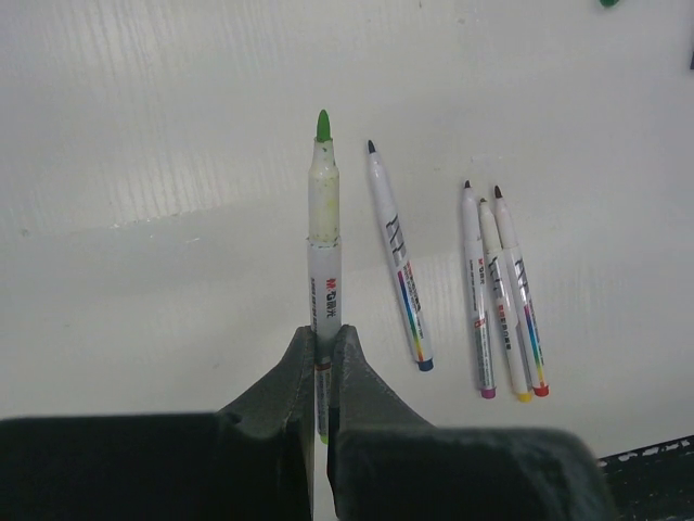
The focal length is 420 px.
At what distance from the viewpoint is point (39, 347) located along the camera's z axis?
22.4cm

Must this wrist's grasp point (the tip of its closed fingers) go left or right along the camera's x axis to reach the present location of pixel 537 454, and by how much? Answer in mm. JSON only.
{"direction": "right", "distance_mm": 23}

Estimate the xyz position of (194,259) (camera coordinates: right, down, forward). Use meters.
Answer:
(-0.085, -0.002, 0.225)

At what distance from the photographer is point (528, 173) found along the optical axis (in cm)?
23.9

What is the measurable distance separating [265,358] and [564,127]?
215 millimetres

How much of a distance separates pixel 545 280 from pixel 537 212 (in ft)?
0.139

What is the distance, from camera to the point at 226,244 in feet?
0.741

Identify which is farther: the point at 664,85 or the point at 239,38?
the point at 664,85

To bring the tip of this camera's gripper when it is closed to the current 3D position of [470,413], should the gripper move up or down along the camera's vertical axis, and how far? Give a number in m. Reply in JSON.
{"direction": "down", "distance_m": 0.069}

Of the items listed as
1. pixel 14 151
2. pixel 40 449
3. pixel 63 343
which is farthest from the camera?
pixel 63 343

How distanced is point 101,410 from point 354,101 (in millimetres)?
221

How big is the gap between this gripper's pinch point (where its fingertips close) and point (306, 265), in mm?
91

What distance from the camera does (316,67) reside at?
21.4cm

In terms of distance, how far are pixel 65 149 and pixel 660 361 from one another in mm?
375

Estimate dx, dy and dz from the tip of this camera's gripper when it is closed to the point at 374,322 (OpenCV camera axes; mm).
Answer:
(21, 9, 98)

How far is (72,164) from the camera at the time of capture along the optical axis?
0.208 metres

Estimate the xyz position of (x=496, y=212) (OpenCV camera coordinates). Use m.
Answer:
(0.082, -0.030, 0.240)

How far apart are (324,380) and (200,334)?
0.142 metres

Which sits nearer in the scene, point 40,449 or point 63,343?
point 40,449

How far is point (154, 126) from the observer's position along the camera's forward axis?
209 mm

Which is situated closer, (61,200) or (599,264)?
(61,200)

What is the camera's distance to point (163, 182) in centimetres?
21.5

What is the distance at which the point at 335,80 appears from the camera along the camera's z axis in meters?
0.216

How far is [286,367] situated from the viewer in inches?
4.09

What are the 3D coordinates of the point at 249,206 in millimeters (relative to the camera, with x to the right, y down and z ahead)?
(-54, -30, 223)

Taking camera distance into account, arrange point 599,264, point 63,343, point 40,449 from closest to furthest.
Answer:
point 40,449, point 63,343, point 599,264

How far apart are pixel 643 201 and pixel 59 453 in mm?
301
